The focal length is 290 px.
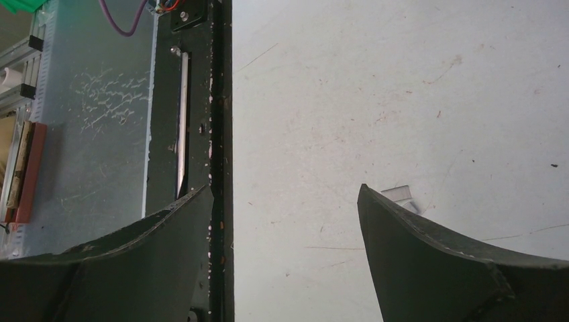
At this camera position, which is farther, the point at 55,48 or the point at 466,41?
the point at 55,48

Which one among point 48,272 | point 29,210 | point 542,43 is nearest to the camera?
point 48,272

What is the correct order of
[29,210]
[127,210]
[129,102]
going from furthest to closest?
[29,210] → [129,102] → [127,210]

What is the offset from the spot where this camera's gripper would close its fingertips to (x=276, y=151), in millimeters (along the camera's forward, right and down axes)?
(201, -11, -28)

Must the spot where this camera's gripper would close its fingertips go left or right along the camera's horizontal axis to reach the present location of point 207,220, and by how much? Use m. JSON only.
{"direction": "left", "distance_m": 0.037}

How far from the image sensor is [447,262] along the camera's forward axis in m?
0.07

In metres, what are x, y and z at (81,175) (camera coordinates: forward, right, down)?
(0.513, -0.368, 0.026)

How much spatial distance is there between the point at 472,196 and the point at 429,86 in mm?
112

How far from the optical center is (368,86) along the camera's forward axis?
0.32 metres

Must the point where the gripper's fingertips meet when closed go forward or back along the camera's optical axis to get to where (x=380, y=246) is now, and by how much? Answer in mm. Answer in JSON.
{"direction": "back", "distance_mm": 35}

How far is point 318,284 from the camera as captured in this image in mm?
300

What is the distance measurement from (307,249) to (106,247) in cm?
25.7

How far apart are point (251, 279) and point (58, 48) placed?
0.68 m

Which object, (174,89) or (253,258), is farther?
(174,89)

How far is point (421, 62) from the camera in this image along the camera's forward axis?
295 millimetres

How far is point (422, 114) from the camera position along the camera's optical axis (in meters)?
0.29

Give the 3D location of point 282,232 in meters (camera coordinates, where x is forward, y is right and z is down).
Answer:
(0.328, -0.005, 0.081)

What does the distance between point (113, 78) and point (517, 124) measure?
60.0 cm

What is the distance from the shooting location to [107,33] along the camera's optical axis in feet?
1.85

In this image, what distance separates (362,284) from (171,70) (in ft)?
1.34

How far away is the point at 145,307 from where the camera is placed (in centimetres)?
7.9

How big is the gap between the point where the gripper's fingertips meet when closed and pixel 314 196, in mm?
174

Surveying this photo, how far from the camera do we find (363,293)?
0.28 meters

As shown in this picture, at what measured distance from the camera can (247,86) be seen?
38.9cm

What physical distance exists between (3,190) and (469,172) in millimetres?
772

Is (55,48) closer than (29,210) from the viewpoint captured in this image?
No

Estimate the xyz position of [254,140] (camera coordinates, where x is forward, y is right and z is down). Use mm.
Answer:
(368, -41, -26)
